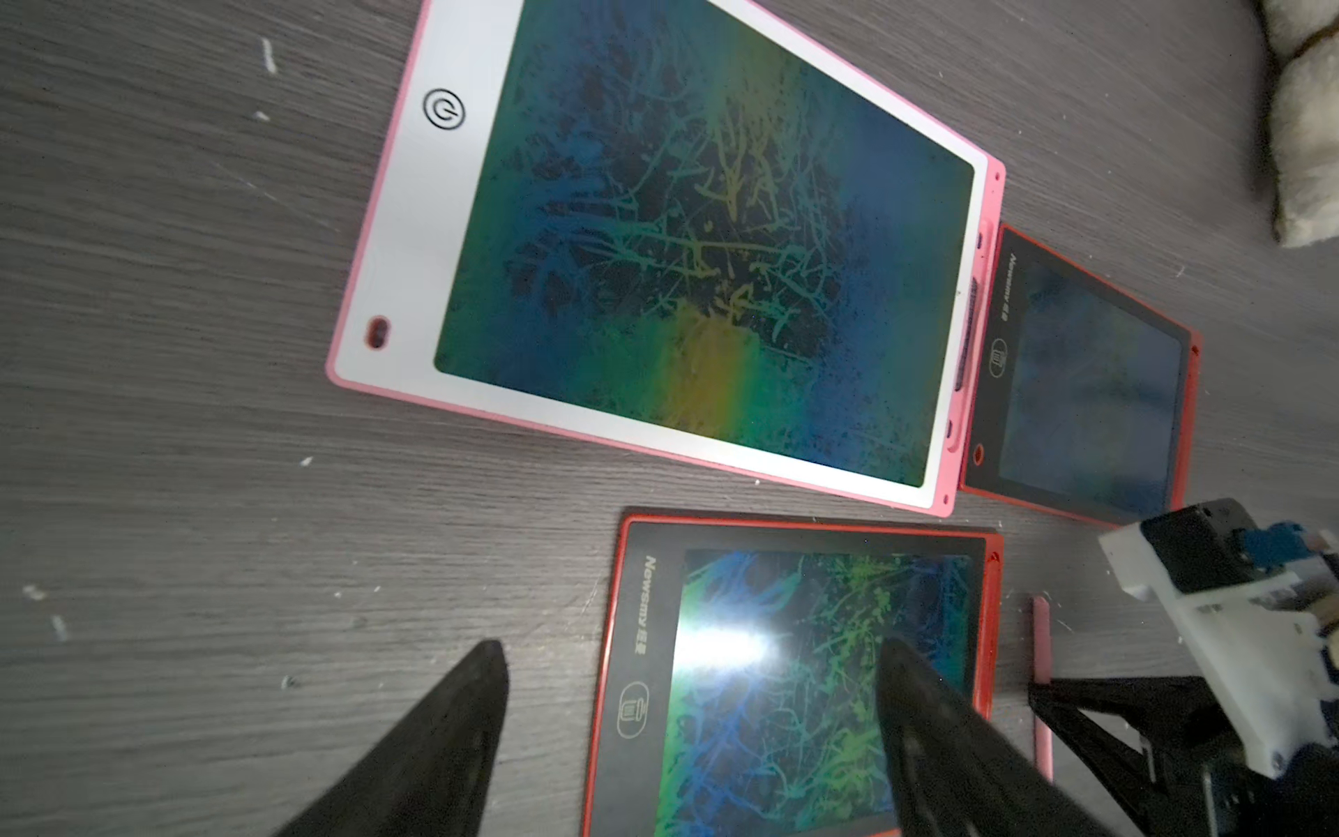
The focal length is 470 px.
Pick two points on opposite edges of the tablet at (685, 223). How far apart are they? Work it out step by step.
Real size: about 27.5 cm
Endpoints: (383, 158), (971, 286)
Apparent size = sqrt((971 - 383)^2 + (286 - 158)^2) = 602 px
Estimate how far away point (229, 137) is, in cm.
14.1
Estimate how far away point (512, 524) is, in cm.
17.1
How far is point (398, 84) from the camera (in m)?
0.158
